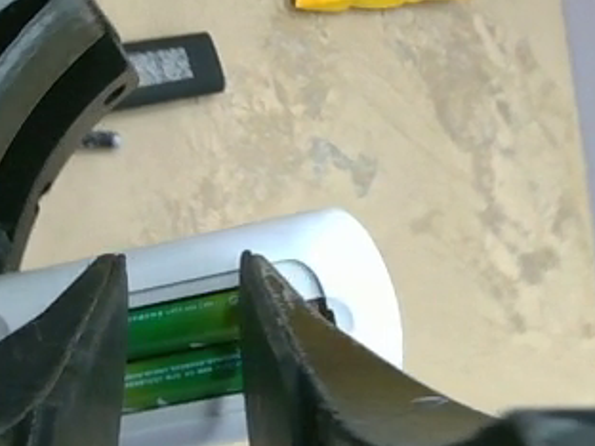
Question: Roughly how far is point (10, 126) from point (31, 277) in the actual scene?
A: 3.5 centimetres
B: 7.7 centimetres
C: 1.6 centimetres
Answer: A: 3.5 centimetres

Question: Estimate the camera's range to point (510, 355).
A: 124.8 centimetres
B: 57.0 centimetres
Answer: B: 57.0 centimetres

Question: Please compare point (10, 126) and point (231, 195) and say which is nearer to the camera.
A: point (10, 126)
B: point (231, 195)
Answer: A: point (10, 126)

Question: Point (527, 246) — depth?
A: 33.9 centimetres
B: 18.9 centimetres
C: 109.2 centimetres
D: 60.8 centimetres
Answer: D: 60.8 centimetres

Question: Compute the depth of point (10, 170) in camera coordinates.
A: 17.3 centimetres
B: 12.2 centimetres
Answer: A: 17.3 centimetres

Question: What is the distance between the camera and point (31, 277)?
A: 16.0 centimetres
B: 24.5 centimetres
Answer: A: 16.0 centimetres

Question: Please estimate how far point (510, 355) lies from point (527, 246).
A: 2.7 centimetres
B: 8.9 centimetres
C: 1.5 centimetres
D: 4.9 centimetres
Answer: B: 8.9 centimetres

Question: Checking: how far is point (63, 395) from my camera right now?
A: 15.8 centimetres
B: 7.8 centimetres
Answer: B: 7.8 centimetres

